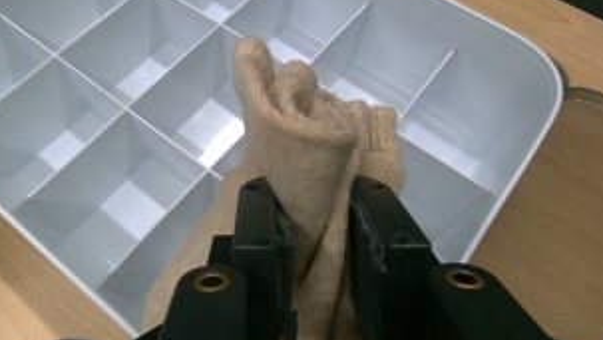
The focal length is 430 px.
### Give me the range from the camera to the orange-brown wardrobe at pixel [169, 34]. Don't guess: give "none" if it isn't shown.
none

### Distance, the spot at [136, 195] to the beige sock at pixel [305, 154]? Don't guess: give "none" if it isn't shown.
approximately 215 mm

